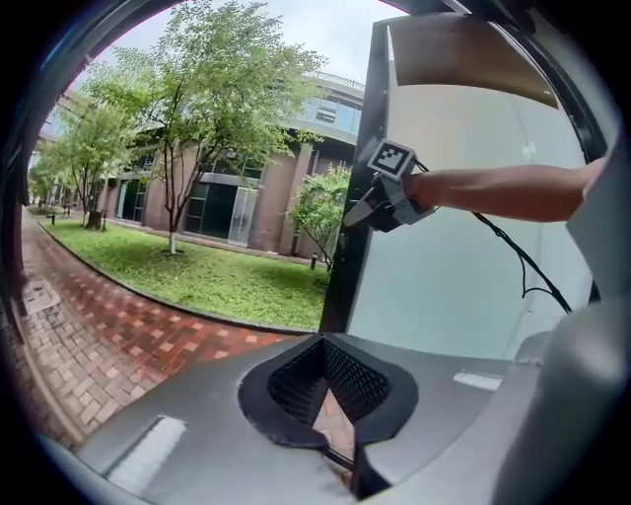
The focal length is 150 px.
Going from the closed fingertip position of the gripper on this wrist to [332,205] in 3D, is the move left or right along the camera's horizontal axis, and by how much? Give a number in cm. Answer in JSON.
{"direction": "right", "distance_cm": 28.1}

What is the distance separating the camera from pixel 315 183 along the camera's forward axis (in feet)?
9.503

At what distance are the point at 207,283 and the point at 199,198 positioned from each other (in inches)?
236.68

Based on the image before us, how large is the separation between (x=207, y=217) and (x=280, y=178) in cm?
383.6

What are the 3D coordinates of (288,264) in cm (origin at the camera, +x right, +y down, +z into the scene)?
(-92.2, 37.6, 462.6)

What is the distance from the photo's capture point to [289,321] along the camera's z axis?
5.529ft

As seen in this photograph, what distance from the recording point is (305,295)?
100.61 inches

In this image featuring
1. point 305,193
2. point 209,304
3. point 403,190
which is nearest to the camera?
point 403,190

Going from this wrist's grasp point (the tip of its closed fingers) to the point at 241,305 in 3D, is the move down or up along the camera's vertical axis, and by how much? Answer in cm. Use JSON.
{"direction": "down", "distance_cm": 63.3}

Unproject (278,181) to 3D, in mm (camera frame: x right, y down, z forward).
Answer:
(-1682, -3070, 5935)

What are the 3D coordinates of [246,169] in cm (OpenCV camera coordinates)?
(-313.5, -373.4, 572.4)

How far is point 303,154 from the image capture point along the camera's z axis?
5572 millimetres

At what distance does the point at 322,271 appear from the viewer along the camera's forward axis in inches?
179.85

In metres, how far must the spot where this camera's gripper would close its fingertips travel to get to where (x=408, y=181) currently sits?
0.282

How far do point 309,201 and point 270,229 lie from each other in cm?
372.0

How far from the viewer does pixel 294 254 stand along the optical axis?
6.375 metres

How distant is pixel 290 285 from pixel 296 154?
568.7 centimetres

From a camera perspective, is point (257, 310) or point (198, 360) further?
point (257, 310)

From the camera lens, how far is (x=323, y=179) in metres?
3.056

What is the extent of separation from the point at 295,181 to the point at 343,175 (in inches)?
133.73

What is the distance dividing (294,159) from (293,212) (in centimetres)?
431.4

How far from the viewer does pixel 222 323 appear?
1.344 m

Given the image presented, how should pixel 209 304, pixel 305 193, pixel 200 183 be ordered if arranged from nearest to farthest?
1. pixel 209 304
2. pixel 305 193
3. pixel 200 183

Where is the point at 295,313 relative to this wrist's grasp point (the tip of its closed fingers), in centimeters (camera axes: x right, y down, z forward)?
(-30.5, 75.2, 177.9)

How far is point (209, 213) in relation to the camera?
5840 millimetres

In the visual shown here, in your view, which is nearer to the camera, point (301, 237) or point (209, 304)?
point (209, 304)

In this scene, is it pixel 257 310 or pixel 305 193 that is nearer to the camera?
pixel 257 310
